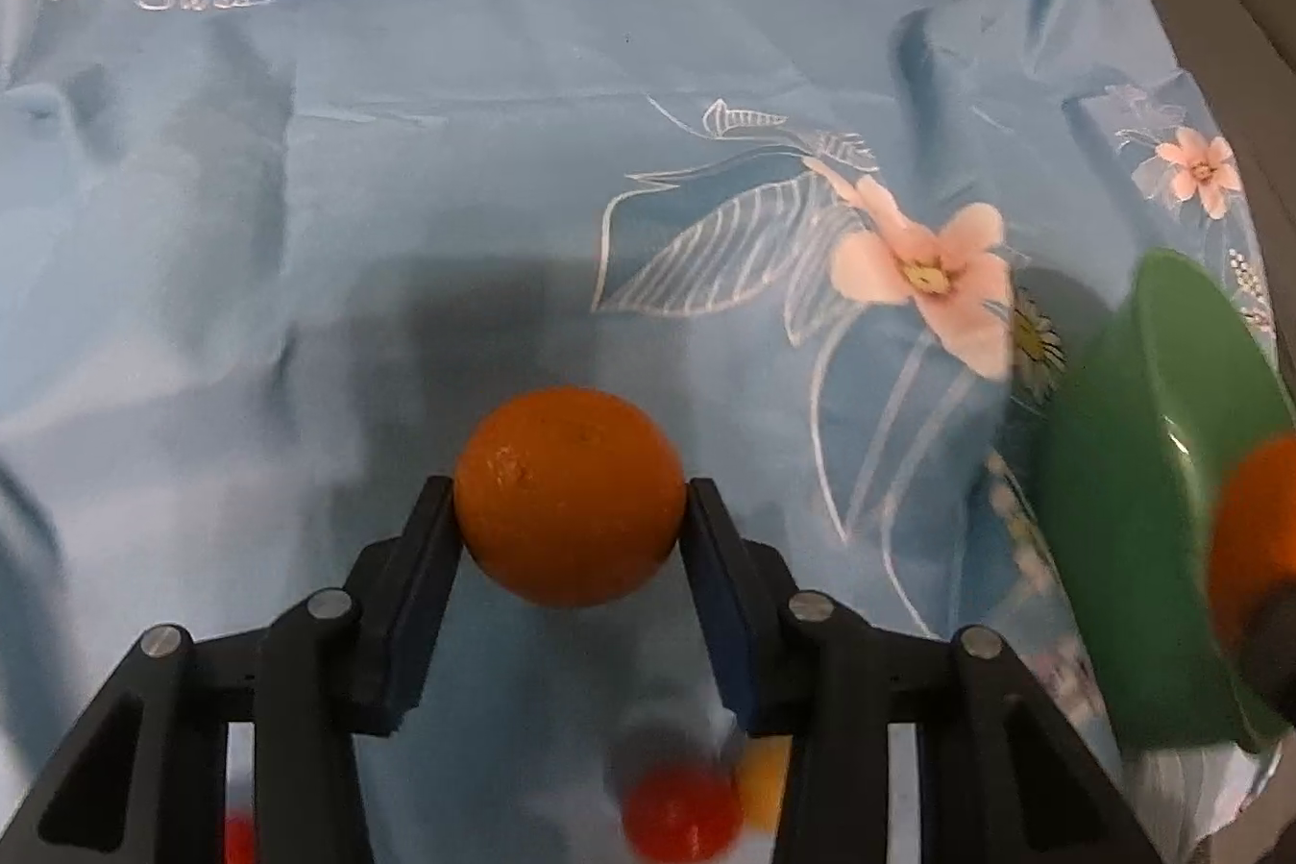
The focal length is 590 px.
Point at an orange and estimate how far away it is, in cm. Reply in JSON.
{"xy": [568, 486], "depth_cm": 9.9}
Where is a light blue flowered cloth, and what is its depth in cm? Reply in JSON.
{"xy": [306, 152], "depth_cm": 18.7}
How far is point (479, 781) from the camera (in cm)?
11.0
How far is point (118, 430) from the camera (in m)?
0.12
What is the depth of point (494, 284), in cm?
15.3
